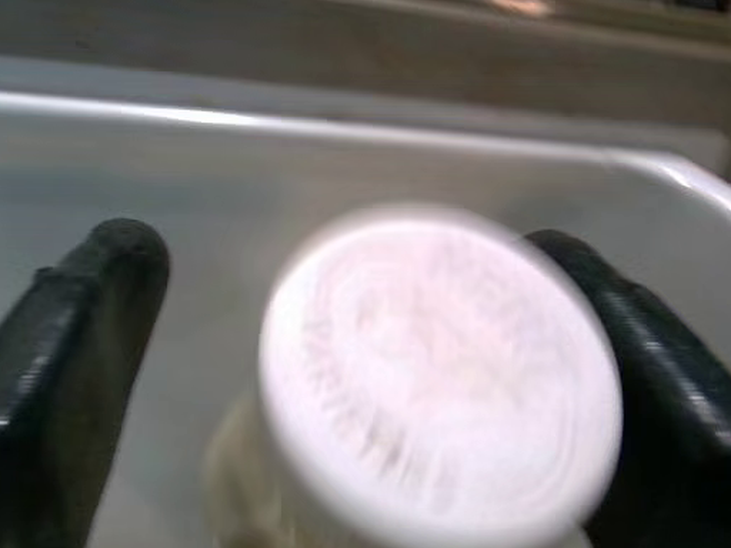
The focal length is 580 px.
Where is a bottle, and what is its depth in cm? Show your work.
Location: (429, 423)
Opposite edges: (253, 391), (618, 391)
Span in the image = 618 - 253 = 365 px
Actual span ~ 4.2 cm
Depth = focal length * actual span / span in the image = 580 * 4.2 / 365 = 6.7 cm
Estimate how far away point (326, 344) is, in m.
0.068
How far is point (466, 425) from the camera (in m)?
0.063
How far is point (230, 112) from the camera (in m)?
0.136
